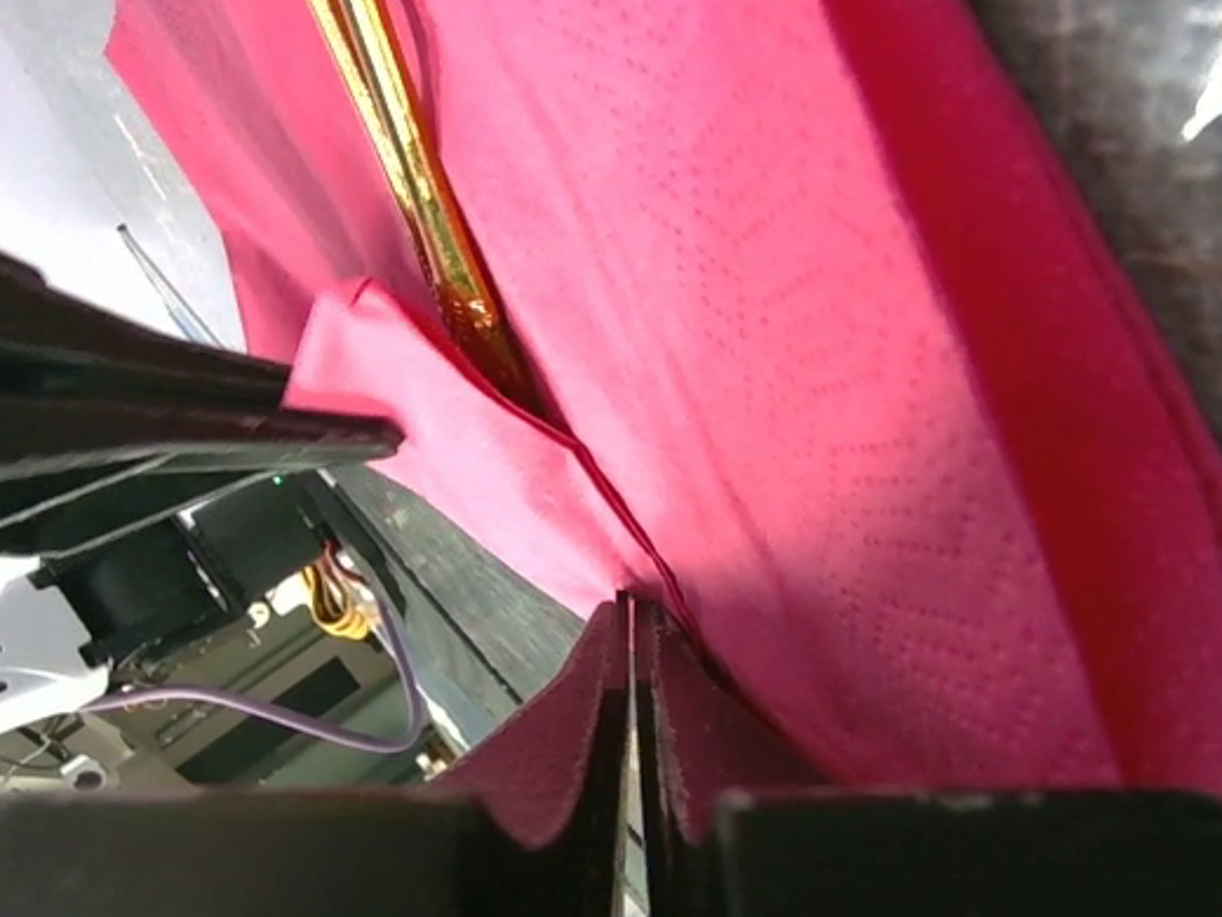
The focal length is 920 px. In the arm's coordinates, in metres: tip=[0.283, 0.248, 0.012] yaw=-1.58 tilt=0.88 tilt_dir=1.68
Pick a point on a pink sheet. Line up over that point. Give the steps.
Pink sheet: at (882, 426)
Spot straight below the gripper: (641, 617)
Error right in the image ≈ 0.032 m
Error up in the image ≈ 0.081 m
Image right, in the arm's axes = (cos(yaw), sin(yaw)) = (cos(-1.58), sin(-1.58)) = (-0.009, -1.000)
Image up, in the arm's axes = (-sin(yaw), cos(yaw)) = (1.000, -0.009)
Move = error right × image right + error up × image up = 0.032 × (-0.009, -1.000) + 0.081 × (1.000, -0.009) = (0.081, -0.033) m
Goal = tip + move = (0.283, 0.248) + (0.081, -0.033) = (0.364, 0.215) m
Distance to move = √(0.081² + (-0.033)²) = 0.087 m
Already lined up (within 0.02 m)? 0.087 ≥ 0.02, so no
